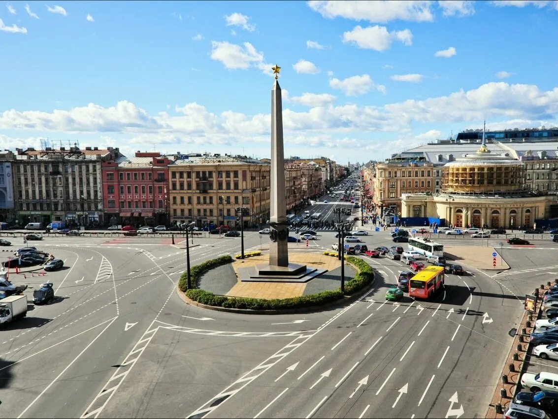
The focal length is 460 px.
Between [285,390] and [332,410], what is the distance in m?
2.61

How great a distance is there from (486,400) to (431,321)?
10.6 m

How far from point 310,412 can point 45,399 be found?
11.4 metres

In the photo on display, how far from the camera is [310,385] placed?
69.3 ft

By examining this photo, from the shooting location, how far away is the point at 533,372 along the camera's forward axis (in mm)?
22638

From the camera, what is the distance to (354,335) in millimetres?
27446

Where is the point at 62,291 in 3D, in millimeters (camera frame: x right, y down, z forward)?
(-19006, 7206, 40758)

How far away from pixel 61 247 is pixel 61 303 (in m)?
35.8

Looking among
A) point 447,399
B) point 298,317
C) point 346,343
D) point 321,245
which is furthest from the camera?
point 321,245

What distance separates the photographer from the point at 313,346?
1014 inches

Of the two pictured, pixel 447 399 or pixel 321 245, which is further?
pixel 321 245

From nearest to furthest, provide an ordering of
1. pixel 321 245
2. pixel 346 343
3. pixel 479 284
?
1. pixel 346 343
2. pixel 479 284
3. pixel 321 245

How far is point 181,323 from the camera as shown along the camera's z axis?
30.6 meters

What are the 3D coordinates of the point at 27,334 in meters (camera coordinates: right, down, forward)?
(-15.69, 7.81, 29.08)

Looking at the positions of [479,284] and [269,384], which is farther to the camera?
[479,284]

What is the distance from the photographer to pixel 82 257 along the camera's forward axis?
5874 cm

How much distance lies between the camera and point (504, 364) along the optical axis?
2330 centimetres

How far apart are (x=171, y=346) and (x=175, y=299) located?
1055 cm

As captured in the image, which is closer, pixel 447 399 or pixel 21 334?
pixel 447 399

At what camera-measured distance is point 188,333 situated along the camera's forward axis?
28.5 meters

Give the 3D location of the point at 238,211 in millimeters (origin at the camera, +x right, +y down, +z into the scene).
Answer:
(-6977, 395, 78660)

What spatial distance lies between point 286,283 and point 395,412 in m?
22.4

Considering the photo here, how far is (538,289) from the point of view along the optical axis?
3545cm
